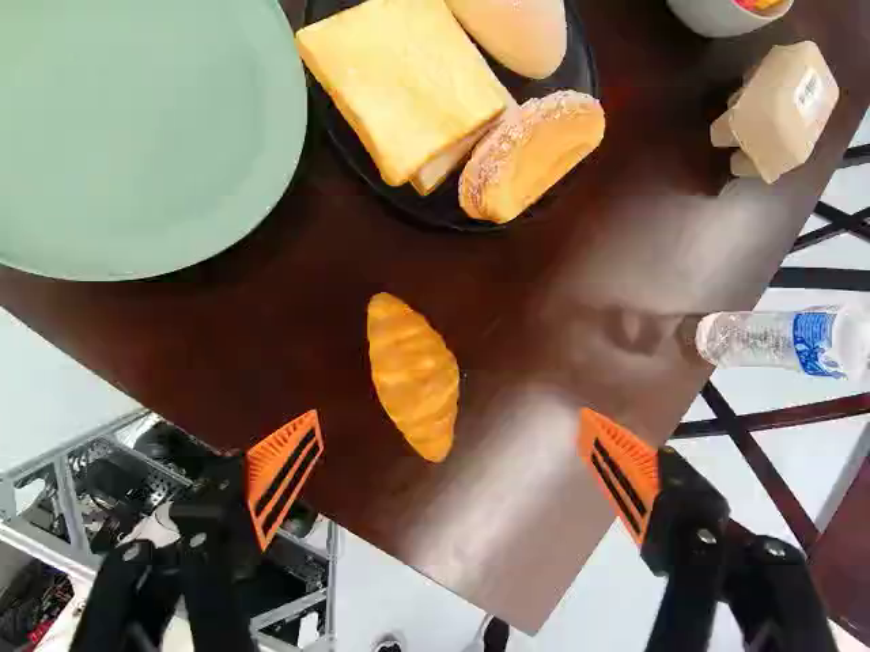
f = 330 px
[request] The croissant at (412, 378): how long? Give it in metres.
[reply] 0.124 m
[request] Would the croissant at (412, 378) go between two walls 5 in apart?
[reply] yes
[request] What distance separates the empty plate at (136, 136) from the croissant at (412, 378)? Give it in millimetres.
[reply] 249 mm
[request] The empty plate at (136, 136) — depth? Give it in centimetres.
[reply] 21.2 cm
